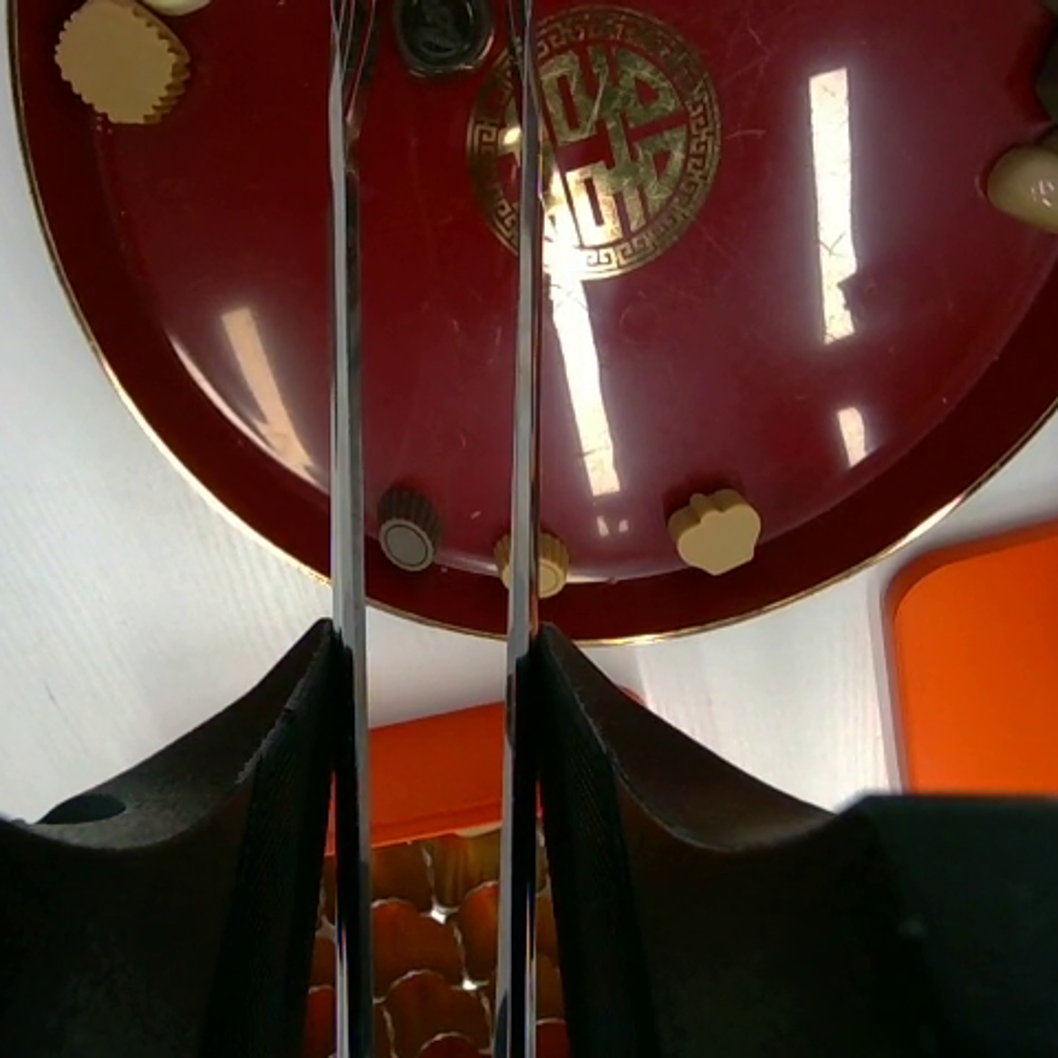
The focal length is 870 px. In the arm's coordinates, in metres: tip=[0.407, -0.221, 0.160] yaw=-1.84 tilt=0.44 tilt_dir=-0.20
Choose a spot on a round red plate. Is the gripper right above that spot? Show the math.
Round red plate: pixel (801, 320)
Where the gripper would land: (452, 405)
Error right in the picture ≈ 0.104 m
Error up in the picture ≈ 0.028 m
Picture right, in the arm's axes = (cos(yaw), sin(yaw)) = (cos(-1.84), sin(-1.84)) = (-0.266, -0.964)
Picture up, in the arm's axes = (-sin(yaw), cos(yaw)) = (0.964, -0.266)
Move = error right · picture right + error up · picture up = 0.104 · (-0.266, -0.964) + 0.028 · (0.964, -0.266) = (-0.001, -0.108) m
Goal = tip + move = (0.407, -0.221) + (-0.001, -0.108) = (0.406, -0.329) m
Distance to move = √((-0.001)² + (-0.108)²) = 0.108 m
Lined up (within 0.02 m)? 0.108 ≥ 0.02, so no
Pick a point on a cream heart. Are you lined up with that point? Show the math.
Cream heart: pixel (1052, 181)
Where the gripper would land: (452, 405)
Error right in the picture ≈ 0.161 m
Error up in the picture ≈ 0.068 m
Picture right, in the arm's axes = (cos(yaw), sin(yaw)) = (cos(-1.84), sin(-1.84)) = (-0.266, -0.964)
Picture up, in the arm's axes = (-sin(yaw), cos(yaw)) = (0.964, -0.266)
Move = error right · picture right + error up · picture up = 0.161 · (-0.266, -0.964) + 0.068 · (0.964, -0.266) = (0.023, -0.173) m
Goal = tip + move = (0.407, -0.221) + (0.023, -0.173) = (0.430, -0.394) m
Distance to move = √(0.023² + (-0.173)²) = 0.175 m
Lined up (within 0.02 m)? 0.175 ≥ 0.02, so no
